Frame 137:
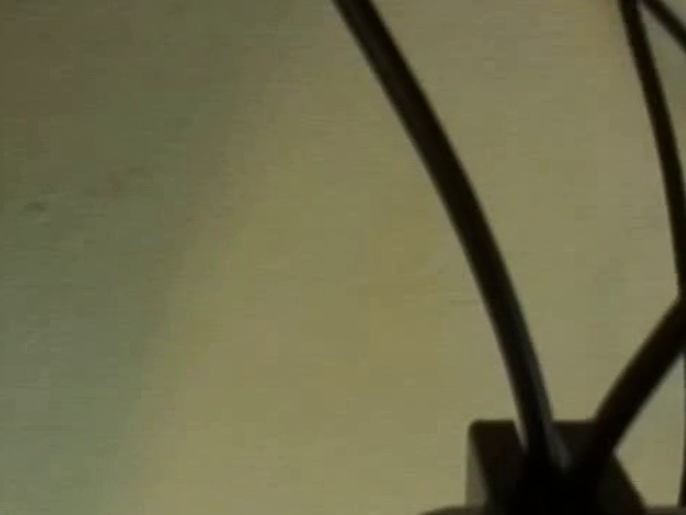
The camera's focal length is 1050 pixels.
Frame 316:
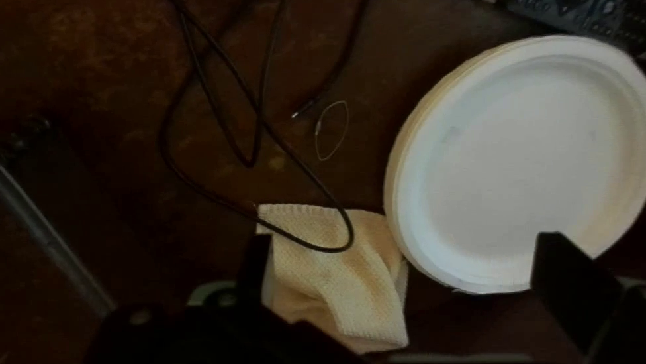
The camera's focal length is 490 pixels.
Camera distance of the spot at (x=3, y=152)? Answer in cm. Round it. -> 32
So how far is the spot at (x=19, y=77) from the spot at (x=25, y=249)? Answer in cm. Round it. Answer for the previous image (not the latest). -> 6
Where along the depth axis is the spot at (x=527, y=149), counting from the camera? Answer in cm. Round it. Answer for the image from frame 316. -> 47
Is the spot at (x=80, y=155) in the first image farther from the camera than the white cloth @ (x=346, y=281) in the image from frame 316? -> No.
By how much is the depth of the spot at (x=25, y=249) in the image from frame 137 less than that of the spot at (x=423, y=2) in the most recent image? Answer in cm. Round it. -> 10
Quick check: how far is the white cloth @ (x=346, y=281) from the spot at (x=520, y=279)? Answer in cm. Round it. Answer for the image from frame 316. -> 18
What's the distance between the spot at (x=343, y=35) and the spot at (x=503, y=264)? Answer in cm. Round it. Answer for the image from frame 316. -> 28
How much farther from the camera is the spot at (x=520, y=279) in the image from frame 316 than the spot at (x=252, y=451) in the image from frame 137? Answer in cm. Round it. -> 22
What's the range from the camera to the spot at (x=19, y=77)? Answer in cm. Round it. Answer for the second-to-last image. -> 34
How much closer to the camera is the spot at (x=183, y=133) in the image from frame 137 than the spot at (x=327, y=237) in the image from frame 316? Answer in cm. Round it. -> 15
